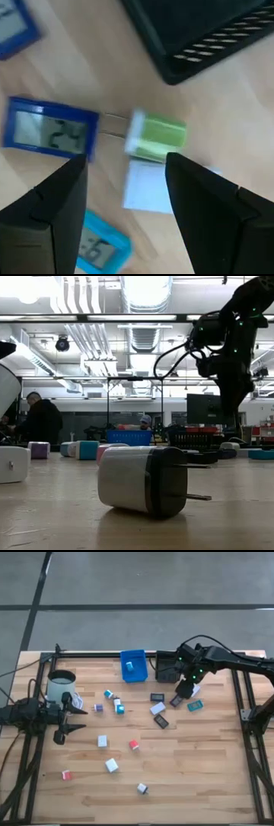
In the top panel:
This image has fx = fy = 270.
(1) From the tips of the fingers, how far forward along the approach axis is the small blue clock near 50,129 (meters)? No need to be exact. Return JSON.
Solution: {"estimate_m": 0.08}
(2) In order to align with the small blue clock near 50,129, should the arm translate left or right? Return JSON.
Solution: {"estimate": "left"}
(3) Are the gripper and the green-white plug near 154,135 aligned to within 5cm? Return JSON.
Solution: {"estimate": true}
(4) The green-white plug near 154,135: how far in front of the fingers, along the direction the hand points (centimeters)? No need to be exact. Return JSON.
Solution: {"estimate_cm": 6}
